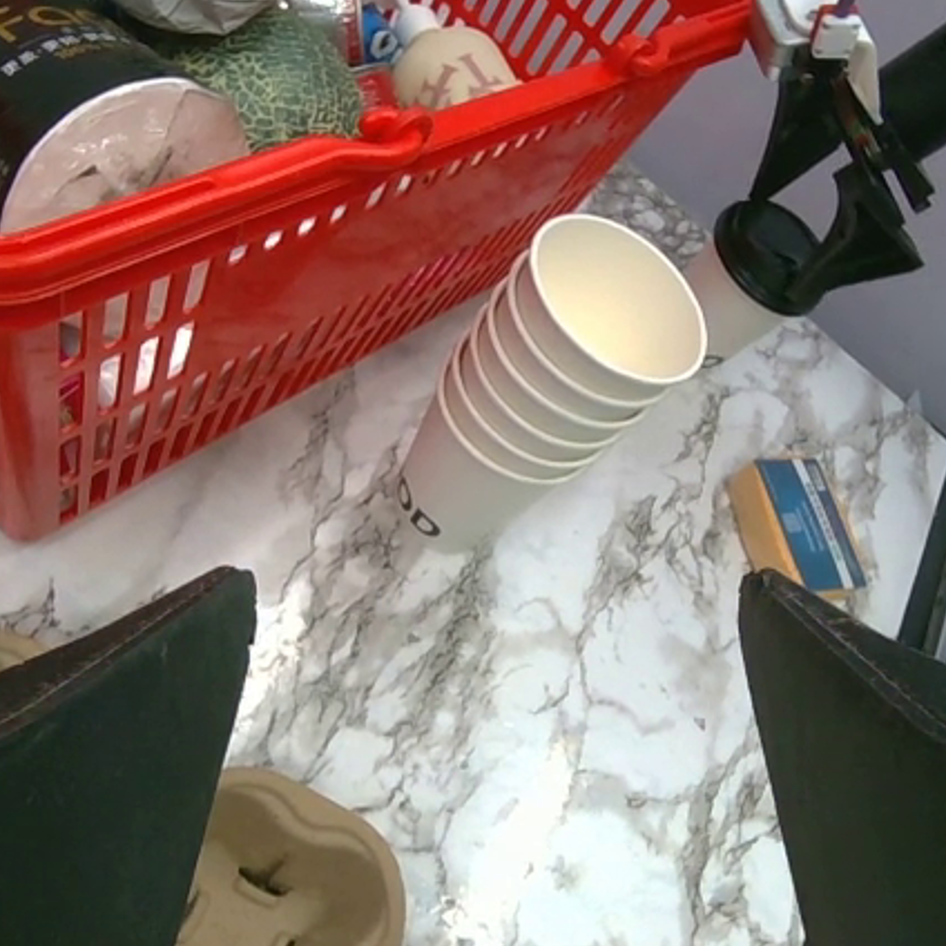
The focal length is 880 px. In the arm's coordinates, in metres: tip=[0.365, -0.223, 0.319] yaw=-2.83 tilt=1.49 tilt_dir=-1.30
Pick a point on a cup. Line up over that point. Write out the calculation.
Cup: at (610, 313)
Spot straight below the gripper: (233, 872)
Offset right in the picture ~ 0.111 m
Offset up in the picture ~ 0.235 m
Picture right, in the arm's axes = (cos(yaw), sin(yaw)) = (cos(-2.83), sin(-2.83)) = (-0.952, -0.307)
Picture up, in the arm's axes = (-sin(yaw), cos(yaw)) = (0.307, -0.952)
Move = offset right * picture right + offset up * picture up = 0.111 * (-0.952, -0.307) + 0.235 * (0.307, -0.952) = (-0.034, -0.258) m
Goal = tip + move = (0.365, -0.223) + (-0.034, -0.258) = (0.331, -0.481) m
Length of the move = sqrt((-0.034)**2 + (-0.258)**2) = 0.260 m
Lined up before moving (within 0.02 m)? 0.260 >= 0.02, so no
